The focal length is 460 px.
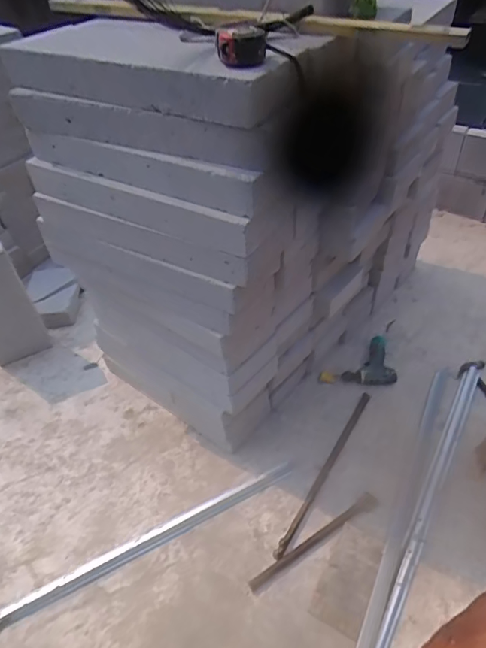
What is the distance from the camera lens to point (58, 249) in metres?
1.242

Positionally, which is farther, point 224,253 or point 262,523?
point 262,523

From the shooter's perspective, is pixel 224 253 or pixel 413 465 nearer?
pixel 224 253

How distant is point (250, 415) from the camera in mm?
1481

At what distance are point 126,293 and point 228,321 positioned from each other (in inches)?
14.01

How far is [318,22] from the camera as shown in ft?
2.883

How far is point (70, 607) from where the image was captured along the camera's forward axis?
1.142m

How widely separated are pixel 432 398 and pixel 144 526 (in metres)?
1.011

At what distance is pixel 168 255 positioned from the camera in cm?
99.6

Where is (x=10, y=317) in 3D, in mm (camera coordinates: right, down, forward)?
(-852, -23, 1697)

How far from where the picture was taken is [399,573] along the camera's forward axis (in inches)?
44.73

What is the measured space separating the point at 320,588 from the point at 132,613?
18.46 inches

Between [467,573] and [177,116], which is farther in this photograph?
[467,573]

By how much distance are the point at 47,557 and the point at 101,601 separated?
0.667 feet

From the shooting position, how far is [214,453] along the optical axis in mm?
1443

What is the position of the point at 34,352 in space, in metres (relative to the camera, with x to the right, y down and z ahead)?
(-0.822, 0.115, 1.816)

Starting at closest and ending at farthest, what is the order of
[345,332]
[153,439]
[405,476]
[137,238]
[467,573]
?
[137,238]
[467,573]
[405,476]
[153,439]
[345,332]

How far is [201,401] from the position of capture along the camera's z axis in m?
1.370

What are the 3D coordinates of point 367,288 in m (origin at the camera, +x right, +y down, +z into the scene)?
(0.475, -0.136, 1.722)

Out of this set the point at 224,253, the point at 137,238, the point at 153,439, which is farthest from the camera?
the point at 153,439

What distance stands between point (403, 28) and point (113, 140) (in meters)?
0.585

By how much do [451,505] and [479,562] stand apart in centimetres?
14.8

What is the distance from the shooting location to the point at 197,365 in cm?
122.6
